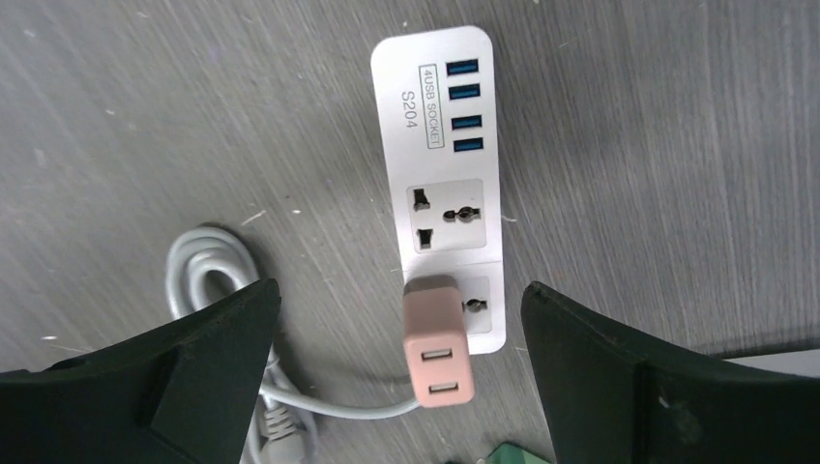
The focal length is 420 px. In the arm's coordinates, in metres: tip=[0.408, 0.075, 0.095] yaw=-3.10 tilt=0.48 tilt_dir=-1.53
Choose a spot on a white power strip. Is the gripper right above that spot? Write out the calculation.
White power strip: pixel (434, 77)
Spot straight below the gripper: (397, 234)
Gap right in the picture ≈ 0.015 m
Gap up in the picture ≈ 0.068 m
Picture right, in the arm's axes = (cos(yaw), sin(yaw)) = (cos(-3.10), sin(-3.10)) = (-0.999, -0.042)
Picture up, in the arm's axes = (-sin(yaw), cos(yaw)) = (0.042, -0.999)
Move = gap right · picture right + gap up · picture up = 0.015 · (-0.999, -0.042) + 0.068 · (0.042, -0.999) = (-0.012, -0.069) m
Goal = tip + move = (0.408, 0.075) + (-0.012, -0.069) = (0.396, 0.006) m
Length of the move = √((-0.012)² + (-0.069)²) = 0.070 m
Lined up (within 0.02 m)? 0.070 ≥ 0.02, so no
